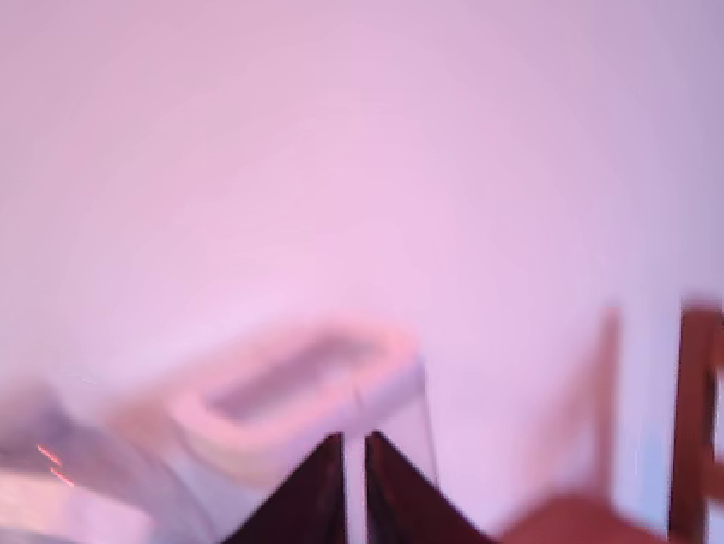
Please tell me the depth of pixel (400, 416) as seen from the camera.

471 millimetres

I'm trying to tell which is farther from the camera, pixel (91, 108) or pixel (115, 503).

pixel (91, 108)

Distance from camera to pixel (107, 98): does it exceed 200 millimetres? (Y/N)

Y

